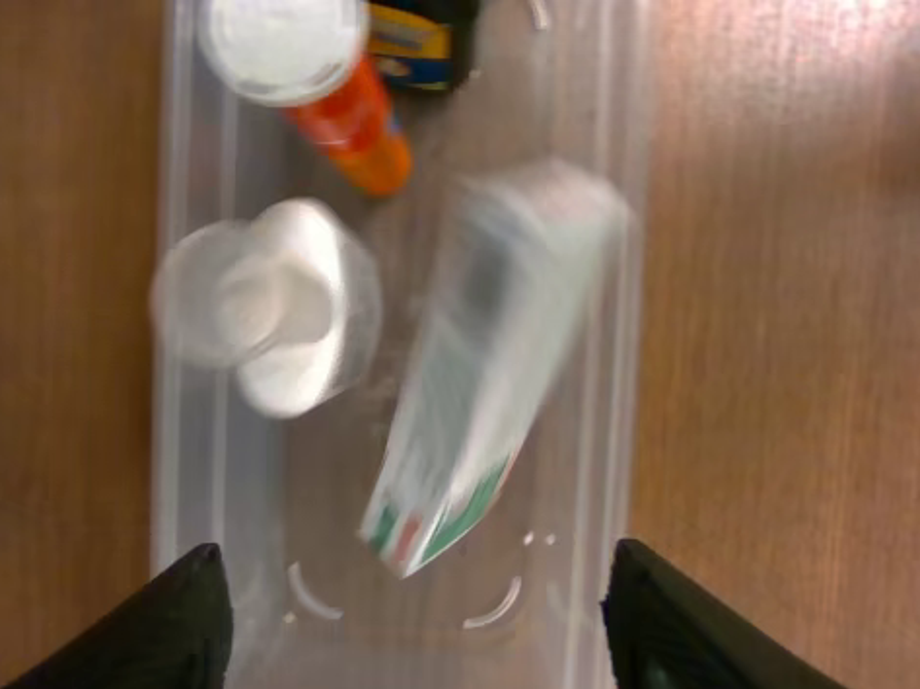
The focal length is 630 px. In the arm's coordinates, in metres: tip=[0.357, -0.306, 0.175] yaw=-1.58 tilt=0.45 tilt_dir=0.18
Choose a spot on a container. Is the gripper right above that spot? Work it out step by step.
Container: at (281, 45)
Where the gripper would land: (459, 422)
Offset right in the image ~ -0.034 m
Offset up in the image ~ 0.099 m
Image right, in the arm's axes = (cos(yaw), sin(yaw)) = (cos(-1.58), sin(-1.58)) = (-0.009, -1.000)
Image up, in the arm's axes = (-sin(yaw), cos(yaw)) = (1.000, -0.009)
Move = offset right * image right + offset up * image up = -0.034 * (-0.009, -1.000) + 0.099 * (1.000, -0.009) = (0.099, 0.033) m
Target = tip + move = (0.357, -0.306) + (0.099, 0.033) = (0.456, -0.273) m
Distance to move = sqrt(0.099**2 + 0.033**2) = 0.104 m
Lined up (within 0.02 m)? 0.104 >= 0.02, so no
